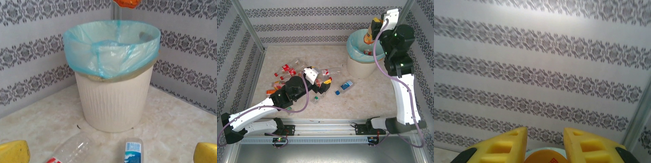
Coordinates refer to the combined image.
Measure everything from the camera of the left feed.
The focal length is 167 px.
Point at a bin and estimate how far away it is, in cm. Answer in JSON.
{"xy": [117, 104], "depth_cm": 46.2}
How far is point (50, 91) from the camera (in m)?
0.732
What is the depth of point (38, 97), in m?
0.698
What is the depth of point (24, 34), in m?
0.567
